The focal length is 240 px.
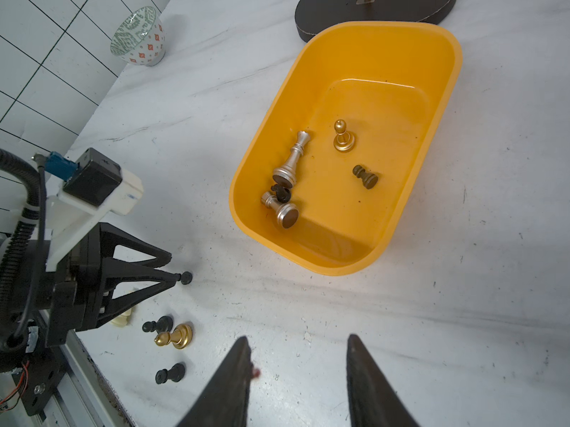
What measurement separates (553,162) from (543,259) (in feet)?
0.279

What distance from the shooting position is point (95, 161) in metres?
0.187

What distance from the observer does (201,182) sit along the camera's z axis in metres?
0.362

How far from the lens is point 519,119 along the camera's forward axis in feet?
0.738

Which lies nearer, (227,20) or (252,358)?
(252,358)

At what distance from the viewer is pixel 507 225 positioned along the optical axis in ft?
0.668

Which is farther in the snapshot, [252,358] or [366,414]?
[252,358]

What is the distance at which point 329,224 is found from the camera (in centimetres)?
26.2

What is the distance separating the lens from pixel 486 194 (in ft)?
0.711

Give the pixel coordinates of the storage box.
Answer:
(433, 111)

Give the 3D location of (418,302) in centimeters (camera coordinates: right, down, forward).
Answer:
(12.2, 7.5, 21.2)

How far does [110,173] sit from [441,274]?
290 mm

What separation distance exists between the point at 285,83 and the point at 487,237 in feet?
0.806

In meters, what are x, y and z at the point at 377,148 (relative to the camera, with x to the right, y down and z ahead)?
(0.106, -0.070, 0.269)

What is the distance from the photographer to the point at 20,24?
18.34 inches

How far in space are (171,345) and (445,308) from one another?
0.300 metres

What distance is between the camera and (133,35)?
1.732 feet

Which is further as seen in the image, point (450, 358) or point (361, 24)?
point (361, 24)
